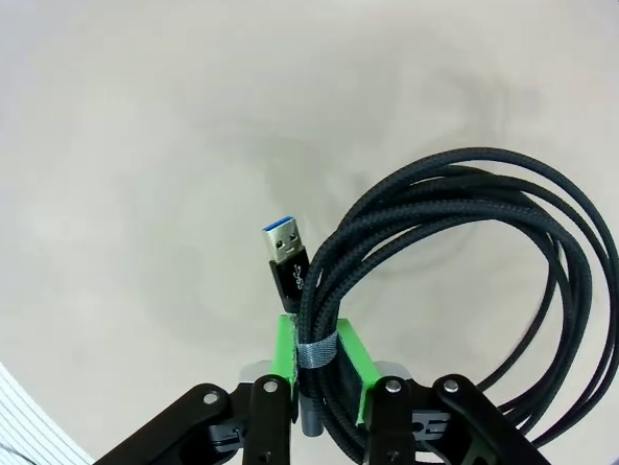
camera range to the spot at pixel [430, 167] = 129mm
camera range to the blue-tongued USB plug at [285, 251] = 135mm
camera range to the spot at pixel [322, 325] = 134mm
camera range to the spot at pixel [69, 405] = 241mm
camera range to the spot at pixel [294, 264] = 139mm
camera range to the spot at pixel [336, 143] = 204mm
